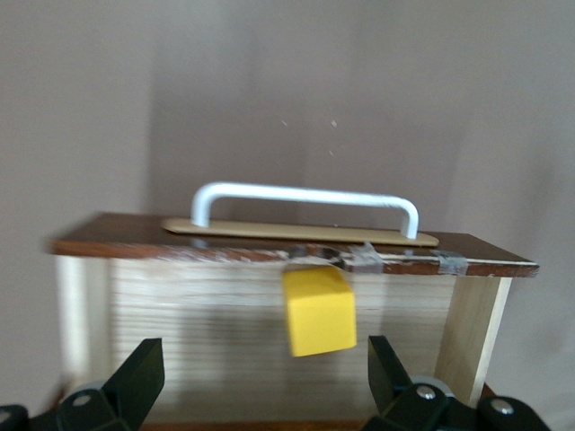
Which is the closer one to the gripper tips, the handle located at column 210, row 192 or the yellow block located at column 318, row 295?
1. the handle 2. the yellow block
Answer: 2.
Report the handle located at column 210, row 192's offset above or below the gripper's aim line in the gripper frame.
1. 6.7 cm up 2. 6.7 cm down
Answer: 1.
